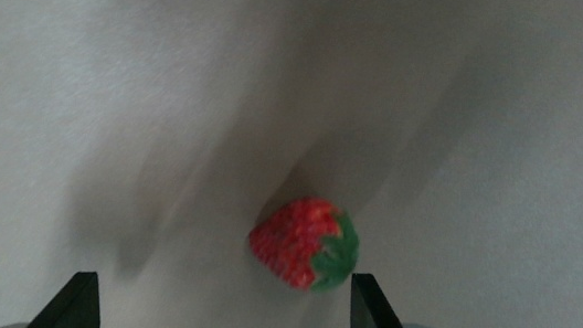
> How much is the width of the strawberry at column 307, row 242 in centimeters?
roughly 3.4 cm
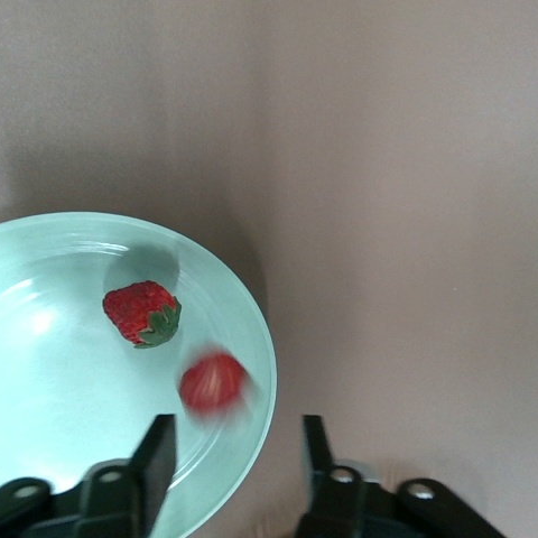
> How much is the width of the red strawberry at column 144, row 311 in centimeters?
roughly 2.9 cm
